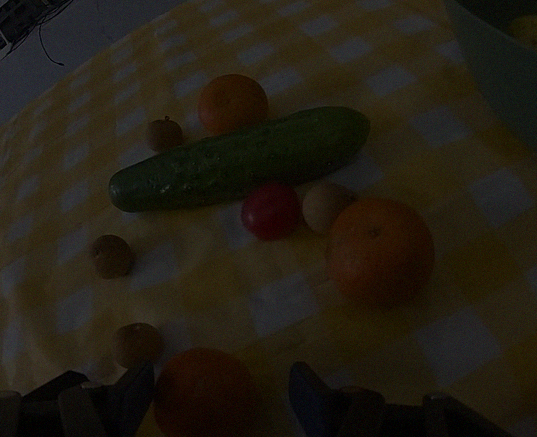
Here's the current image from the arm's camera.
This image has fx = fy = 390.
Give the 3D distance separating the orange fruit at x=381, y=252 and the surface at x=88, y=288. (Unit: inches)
approximately 7.1 inches
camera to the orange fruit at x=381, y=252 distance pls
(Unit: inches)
approximately 5.8 inches
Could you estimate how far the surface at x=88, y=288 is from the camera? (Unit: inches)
approximately 9.1 inches
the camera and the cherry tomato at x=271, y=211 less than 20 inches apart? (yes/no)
yes
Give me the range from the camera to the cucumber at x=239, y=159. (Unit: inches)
approximately 8.1 inches
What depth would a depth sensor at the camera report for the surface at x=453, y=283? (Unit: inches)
approximately 6.4 inches
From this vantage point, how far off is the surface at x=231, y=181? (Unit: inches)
approximately 8.3 inches
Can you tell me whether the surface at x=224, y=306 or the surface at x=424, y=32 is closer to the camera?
the surface at x=224, y=306
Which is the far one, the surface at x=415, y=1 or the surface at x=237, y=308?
the surface at x=415, y=1
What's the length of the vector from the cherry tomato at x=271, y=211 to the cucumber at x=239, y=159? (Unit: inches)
approximately 1.3 inches
